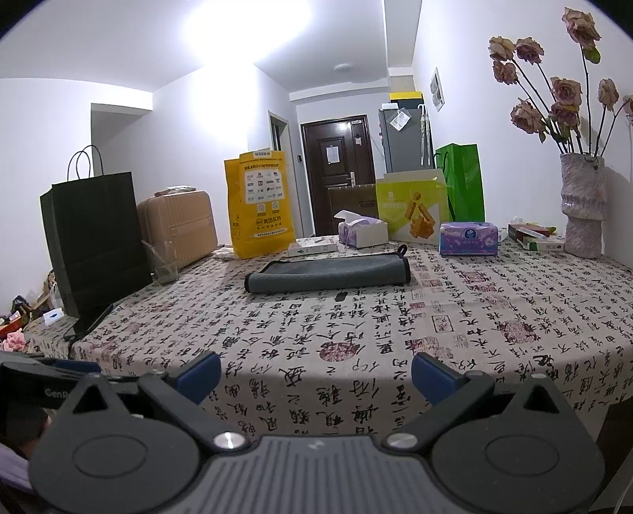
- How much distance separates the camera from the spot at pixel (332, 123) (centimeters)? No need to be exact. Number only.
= 457
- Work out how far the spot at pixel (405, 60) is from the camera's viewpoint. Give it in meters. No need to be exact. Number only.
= 2.84
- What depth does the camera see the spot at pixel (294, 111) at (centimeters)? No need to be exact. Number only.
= 453
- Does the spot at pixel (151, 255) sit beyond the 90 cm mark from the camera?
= No
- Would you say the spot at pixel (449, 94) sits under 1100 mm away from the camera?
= No
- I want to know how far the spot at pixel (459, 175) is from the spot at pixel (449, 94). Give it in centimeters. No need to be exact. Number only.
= 165
